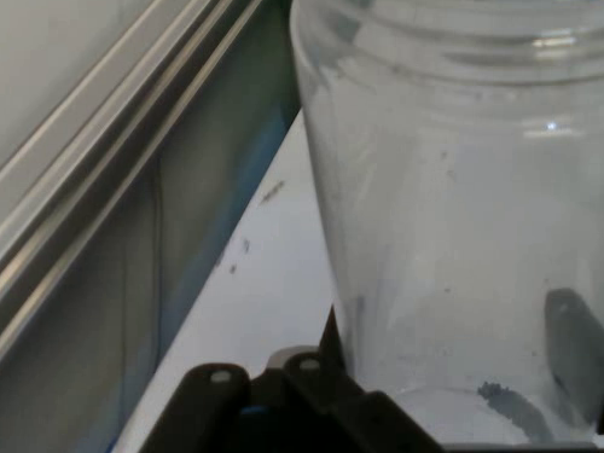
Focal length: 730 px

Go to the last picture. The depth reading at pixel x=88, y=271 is 57 cm.
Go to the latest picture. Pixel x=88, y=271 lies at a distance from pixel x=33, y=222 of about 14 cm.
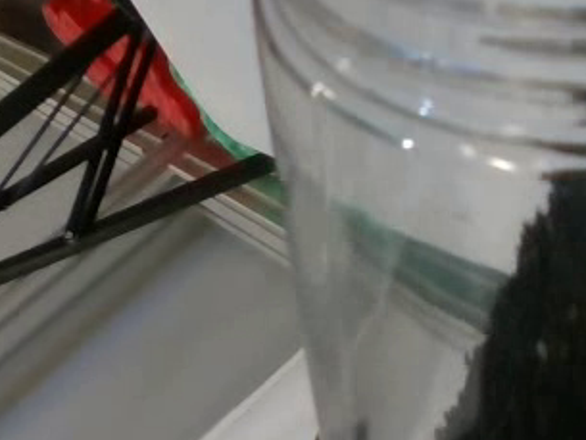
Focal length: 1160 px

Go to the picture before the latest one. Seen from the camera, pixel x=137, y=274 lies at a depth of 65 cm.
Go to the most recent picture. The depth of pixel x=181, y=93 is 105 cm.
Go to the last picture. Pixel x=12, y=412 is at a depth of 107 cm.
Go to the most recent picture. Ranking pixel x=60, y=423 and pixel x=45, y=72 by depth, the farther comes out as pixel x=60, y=423.
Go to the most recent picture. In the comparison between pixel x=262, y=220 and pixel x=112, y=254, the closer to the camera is pixel x=262, y=220.
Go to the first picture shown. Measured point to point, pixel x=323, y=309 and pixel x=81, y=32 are 35 cm apart.
